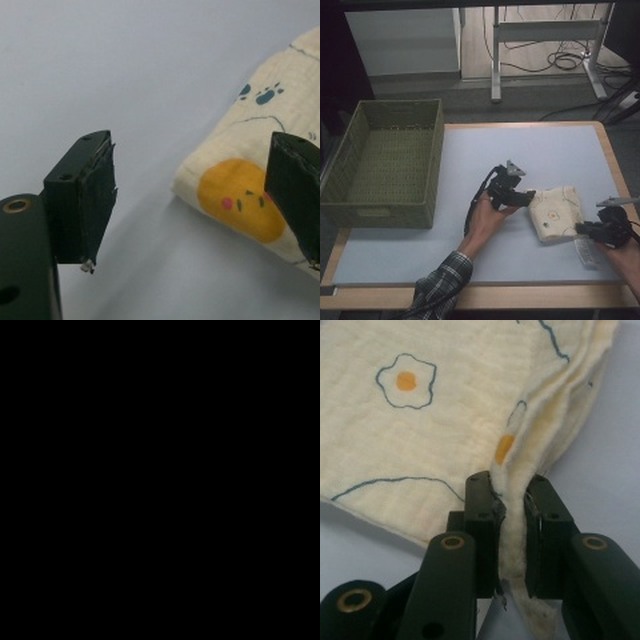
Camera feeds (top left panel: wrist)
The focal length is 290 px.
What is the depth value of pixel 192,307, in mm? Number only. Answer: 121
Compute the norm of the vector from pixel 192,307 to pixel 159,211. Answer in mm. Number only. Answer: 45
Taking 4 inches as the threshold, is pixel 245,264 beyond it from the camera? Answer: Yep
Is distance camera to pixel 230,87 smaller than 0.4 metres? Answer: Yep
